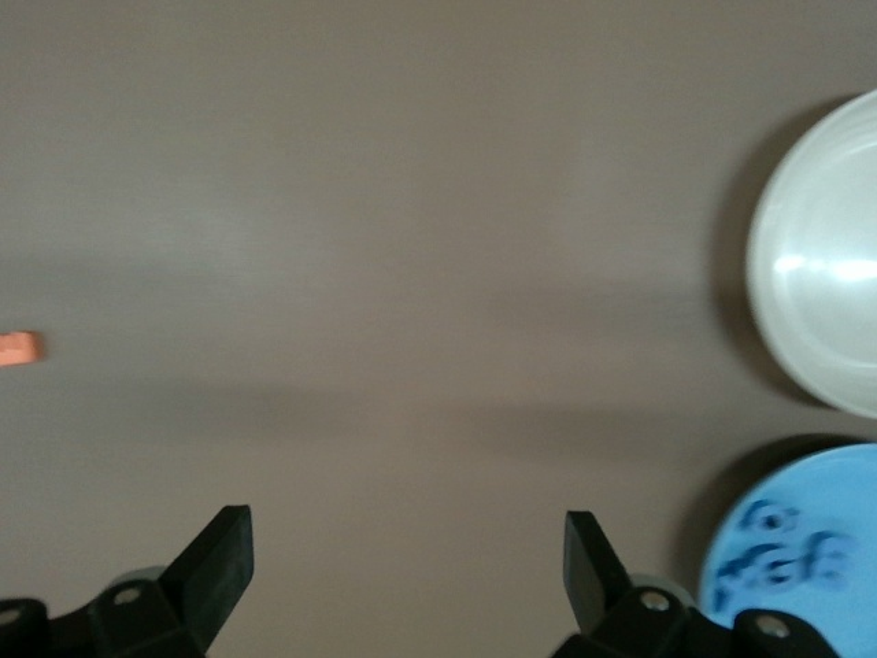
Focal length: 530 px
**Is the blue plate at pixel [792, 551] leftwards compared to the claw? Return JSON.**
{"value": false}

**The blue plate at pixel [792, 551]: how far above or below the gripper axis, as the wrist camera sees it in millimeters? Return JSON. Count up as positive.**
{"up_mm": -96}

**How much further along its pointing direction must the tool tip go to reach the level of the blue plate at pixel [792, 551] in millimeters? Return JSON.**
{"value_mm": 174}

